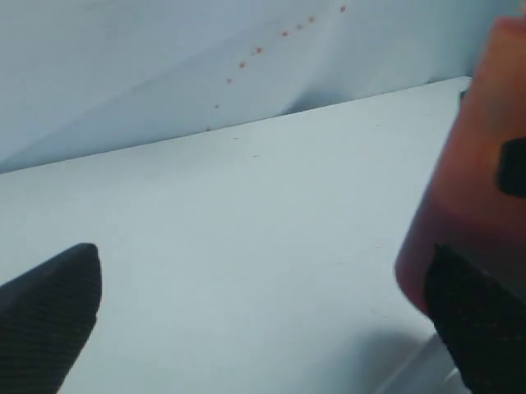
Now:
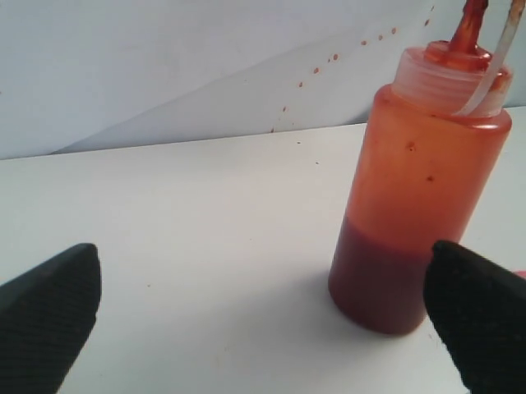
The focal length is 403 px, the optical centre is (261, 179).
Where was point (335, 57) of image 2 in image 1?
[258, 51]
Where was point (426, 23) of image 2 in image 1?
[341, 9]
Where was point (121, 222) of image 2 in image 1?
[52, 241]
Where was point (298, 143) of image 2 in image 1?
[234, 138]
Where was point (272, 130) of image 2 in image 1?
[207, 129]
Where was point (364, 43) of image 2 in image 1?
[285, 33]
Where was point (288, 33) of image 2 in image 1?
[207, 30]
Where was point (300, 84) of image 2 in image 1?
[228, 80]
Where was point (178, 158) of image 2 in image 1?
[111, 168]
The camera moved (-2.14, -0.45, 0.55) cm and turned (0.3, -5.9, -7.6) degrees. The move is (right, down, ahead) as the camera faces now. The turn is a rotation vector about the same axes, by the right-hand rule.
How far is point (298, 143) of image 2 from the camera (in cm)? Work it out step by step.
Match in image 1: (234, 138)
Lens distortion: small
Without the rotation = (234, 138) rotated by (-0.3, 5.9, 7.6) degrees = (281, 140)
Disparity in x = 281 - 298 = -17 px
Pixels from centre = 281 - 261 = 20 px
Depth = (focal length · move right - pixels from centre · move ahead) / disparity = (403 · (-2.14) - 20 · 0.55) / (-17) = (-862.42 - 11) / (-17) = -873.42 / (-17) = 51.4 cm
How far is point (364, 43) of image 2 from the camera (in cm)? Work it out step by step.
Match in image 1: (285, 33)
Lens distortion: small
Without the rotation = (285, 33) rotated by (-0.3, 5.9, 7.6) degrees = (346, 41)
Disparity in x = 346 - 364 = -18 px
Pixels from centre = 346 - 261 = 85 px
Depth = (focal length · move right - pixels from centre · move ahead) / disparity = (403 · (-2.14) - 85 · 0.55) / (-18) = (-862.42 - 46.75) / (-18) = -909.17 / (-18) = 50.5 cm
